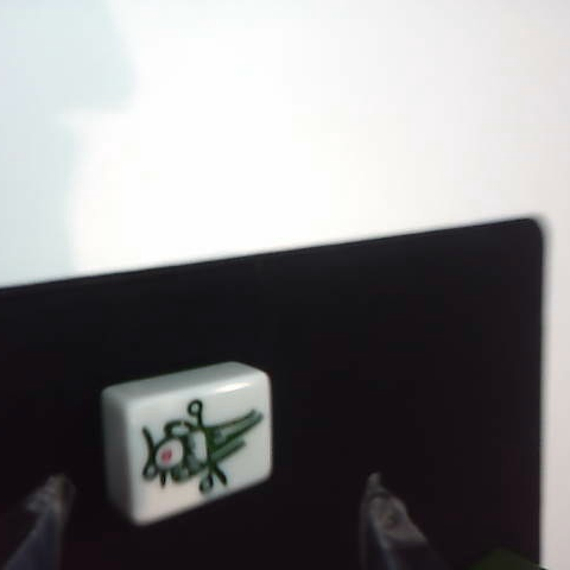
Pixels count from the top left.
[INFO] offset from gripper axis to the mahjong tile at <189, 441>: 1.1 cm left, then 2.7 cm down
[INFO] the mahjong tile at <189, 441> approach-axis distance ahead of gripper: 4.1 cm
